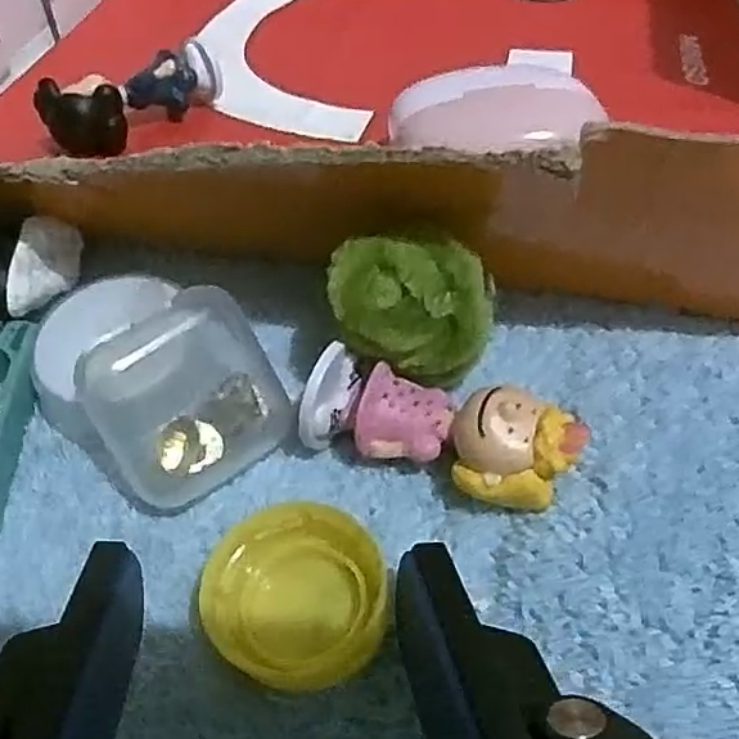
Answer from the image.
Prompt: Up or down in the image: which way must the yellow cap at x=294, y=585 move to reach the figurine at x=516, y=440? Format: JSON
Response: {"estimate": "up"}

Prompt: In the frame, is the yellow cap at x=294, y=585 to the right or to the left of the figurine? Format: JSON
Response: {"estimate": "left"}

Prompt: Does the figurine have a width below 0.01 meters? Format: JSON
Response: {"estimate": false}

